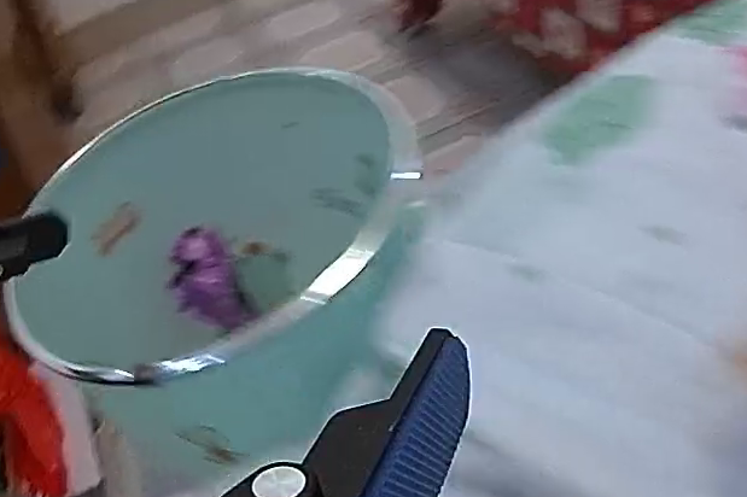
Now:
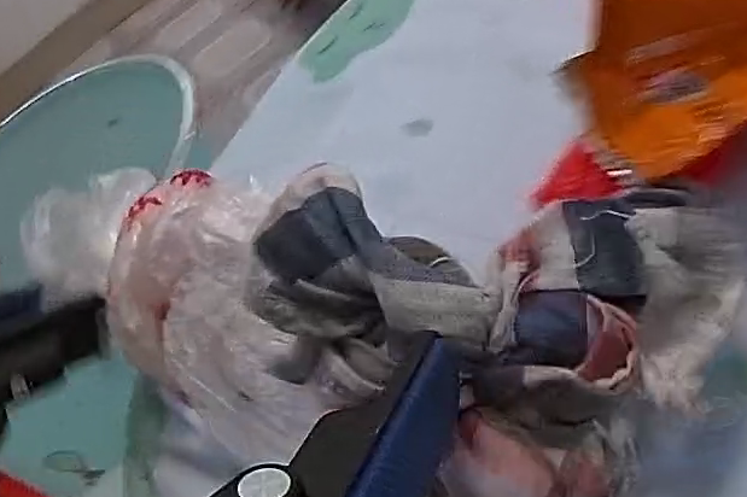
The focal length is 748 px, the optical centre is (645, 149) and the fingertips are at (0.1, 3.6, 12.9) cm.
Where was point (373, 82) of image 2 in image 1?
[616, 180]
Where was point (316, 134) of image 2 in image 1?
[564, 215]
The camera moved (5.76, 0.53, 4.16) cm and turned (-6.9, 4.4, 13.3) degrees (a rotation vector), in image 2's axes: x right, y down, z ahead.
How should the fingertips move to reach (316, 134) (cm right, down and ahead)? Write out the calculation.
Same point in image 1: (564, 215)
Lens distortion: too large to triangulate
Depth by eye ≈ 22.2 cm
Right of the camera ≈ -10.5 cm
Down from the camera ≈ -0.5 cm
From the fingertips = (right, down, depth) - fingertips = (-10.5, -0.5, 22.2) - (0.1, 3.6, 12.9) = (-10.6, -4.1, 9.3) cm
Between the fingers? no
